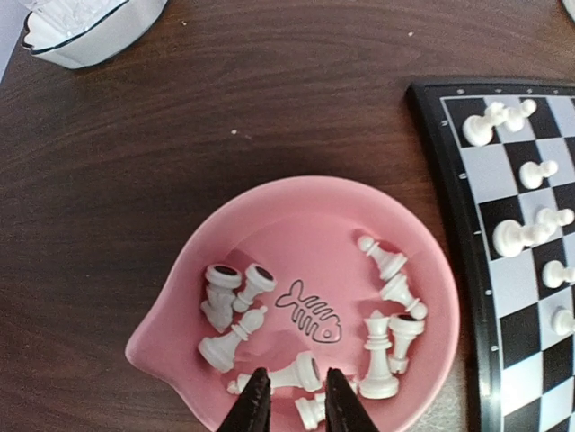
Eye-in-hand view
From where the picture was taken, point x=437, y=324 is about 12.2 cm away.
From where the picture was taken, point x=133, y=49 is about 18.6 cm away.
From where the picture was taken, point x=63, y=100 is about 18.3 cm away.
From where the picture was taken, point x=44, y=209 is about 16.9 cm away.
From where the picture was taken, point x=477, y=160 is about 14.7 cm away.
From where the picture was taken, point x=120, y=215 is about 16.6 cm away.
